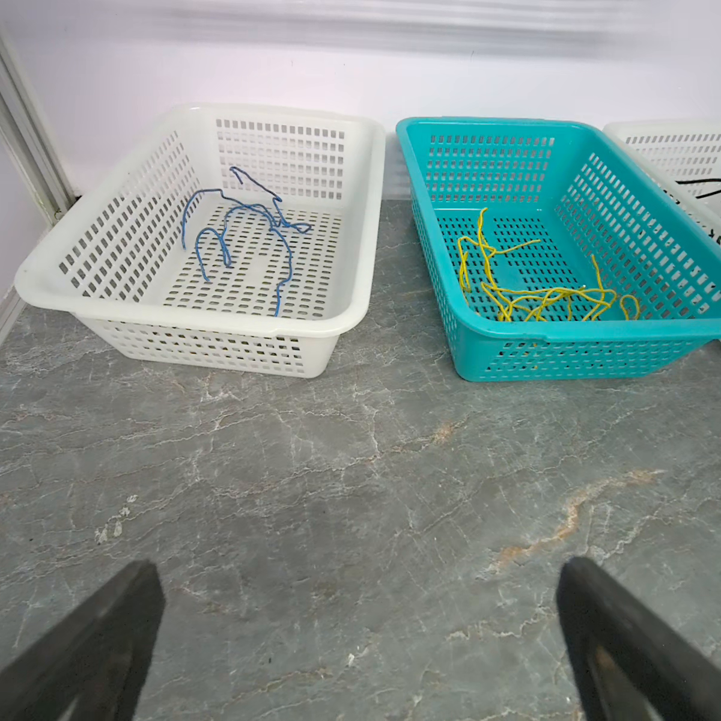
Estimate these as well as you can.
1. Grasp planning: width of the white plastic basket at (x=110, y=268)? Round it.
27 centimeters.
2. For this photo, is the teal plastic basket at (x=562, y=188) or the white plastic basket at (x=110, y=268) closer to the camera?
The white plastic basket.
